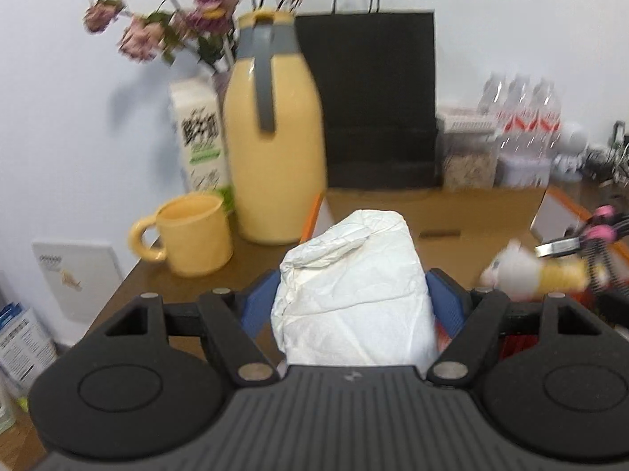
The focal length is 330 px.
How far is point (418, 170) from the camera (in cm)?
57.1
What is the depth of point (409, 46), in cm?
49.7
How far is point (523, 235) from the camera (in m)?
0.44
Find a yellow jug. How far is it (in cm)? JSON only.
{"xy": [272, 103], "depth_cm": 36.2}
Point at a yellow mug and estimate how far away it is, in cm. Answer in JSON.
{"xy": [191, 224], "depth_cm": 35.4}
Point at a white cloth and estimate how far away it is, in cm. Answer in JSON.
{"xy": [352, 302], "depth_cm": 12.2}
